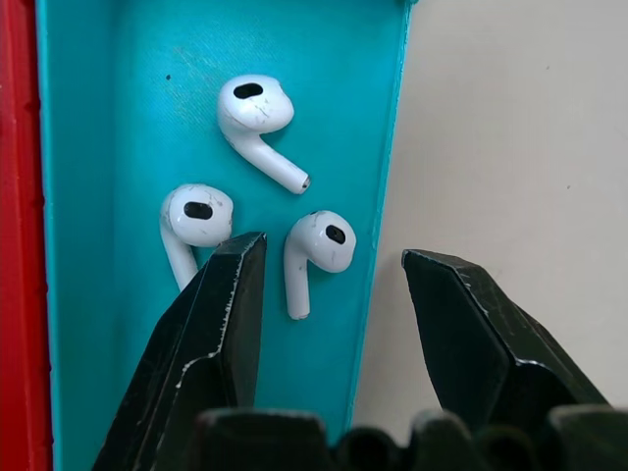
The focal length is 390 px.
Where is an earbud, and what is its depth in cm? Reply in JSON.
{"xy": [321, 237], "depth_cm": 9.7}
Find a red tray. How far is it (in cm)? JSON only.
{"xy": [25, 367], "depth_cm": 8.1}
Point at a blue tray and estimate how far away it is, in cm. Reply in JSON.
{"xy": [133, 71], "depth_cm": 9.7}
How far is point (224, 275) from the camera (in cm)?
7.7
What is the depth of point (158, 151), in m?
0.101
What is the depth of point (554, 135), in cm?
11.5
